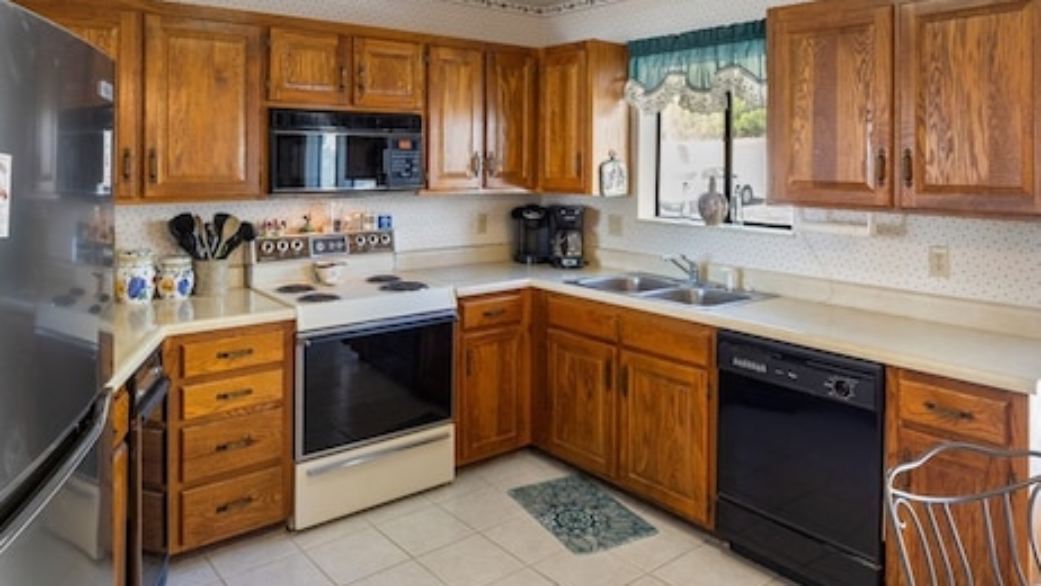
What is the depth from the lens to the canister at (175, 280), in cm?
307.0
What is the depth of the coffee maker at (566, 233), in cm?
419.5
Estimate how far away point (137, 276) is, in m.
2.930
